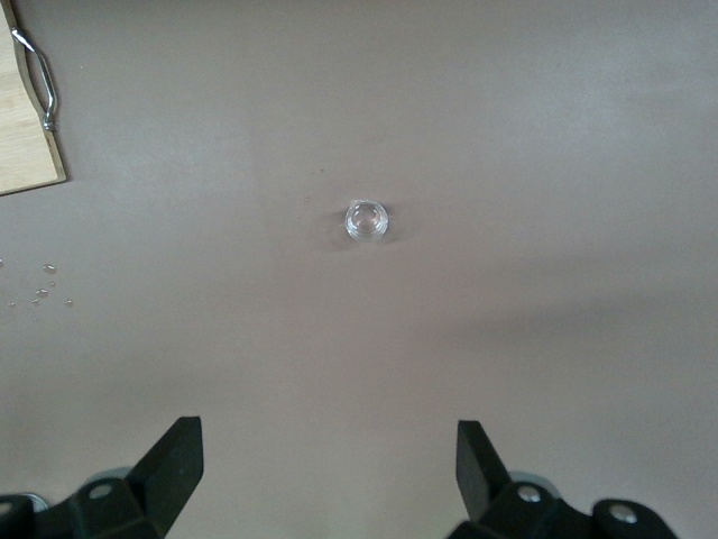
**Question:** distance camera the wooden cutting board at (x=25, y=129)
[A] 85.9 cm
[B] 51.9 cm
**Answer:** [B] 51.9 cm

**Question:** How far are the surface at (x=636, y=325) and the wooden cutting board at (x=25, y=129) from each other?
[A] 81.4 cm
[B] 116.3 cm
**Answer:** [A] 81.4 cm

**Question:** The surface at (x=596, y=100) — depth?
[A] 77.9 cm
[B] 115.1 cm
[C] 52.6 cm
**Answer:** [C] 52.6 cm

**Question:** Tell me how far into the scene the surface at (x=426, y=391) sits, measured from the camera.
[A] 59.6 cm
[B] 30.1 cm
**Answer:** [A] 59.6 cm

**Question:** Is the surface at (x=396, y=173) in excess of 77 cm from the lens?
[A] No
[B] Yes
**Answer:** [A] No

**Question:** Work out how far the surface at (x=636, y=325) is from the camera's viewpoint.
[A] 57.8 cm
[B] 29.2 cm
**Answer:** [A] 57.8 cm

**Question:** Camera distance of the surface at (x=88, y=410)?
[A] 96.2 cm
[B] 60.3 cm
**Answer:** [B] 60.3 cm

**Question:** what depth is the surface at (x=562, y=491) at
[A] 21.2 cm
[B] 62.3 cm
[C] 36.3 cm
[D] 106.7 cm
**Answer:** [B] 62.3 cm

